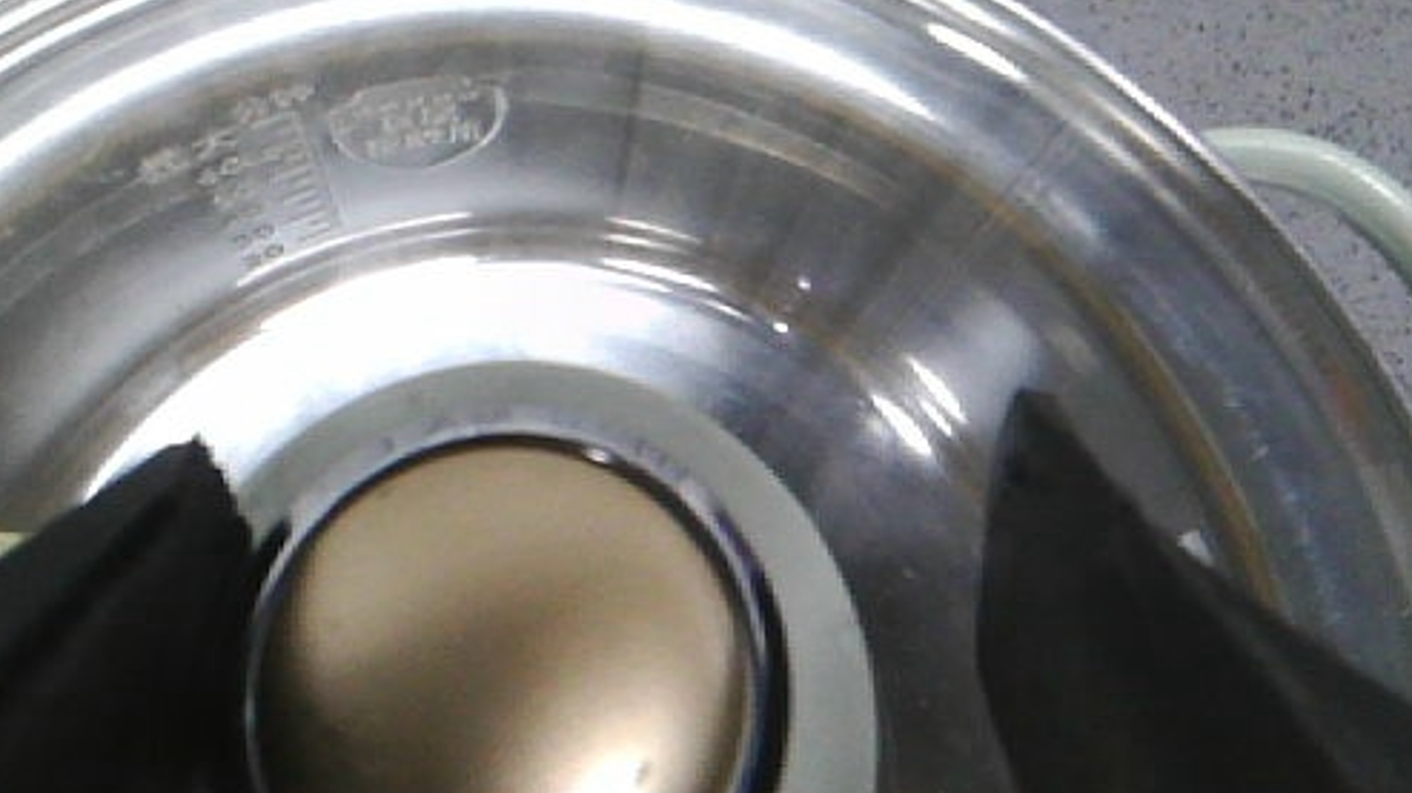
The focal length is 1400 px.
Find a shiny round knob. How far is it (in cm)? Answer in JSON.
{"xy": [508, 668], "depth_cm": 10.8}
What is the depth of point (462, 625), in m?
0.109
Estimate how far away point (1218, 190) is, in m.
0.198
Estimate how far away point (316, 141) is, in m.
0.217
